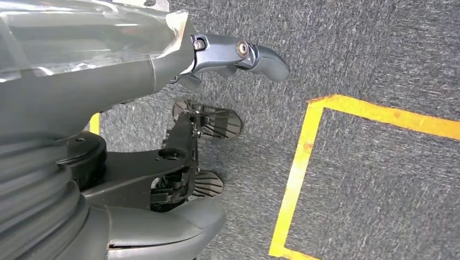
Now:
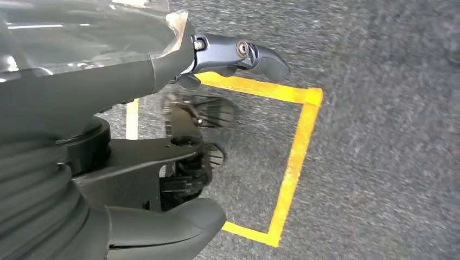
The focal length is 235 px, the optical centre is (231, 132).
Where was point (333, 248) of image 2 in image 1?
out of view
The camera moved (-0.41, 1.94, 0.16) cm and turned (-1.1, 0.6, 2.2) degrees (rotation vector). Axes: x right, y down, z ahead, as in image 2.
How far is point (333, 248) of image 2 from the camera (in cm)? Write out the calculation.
Match in image 1: out of view, so can't triangulate
Depth ≈ 73.1 cm
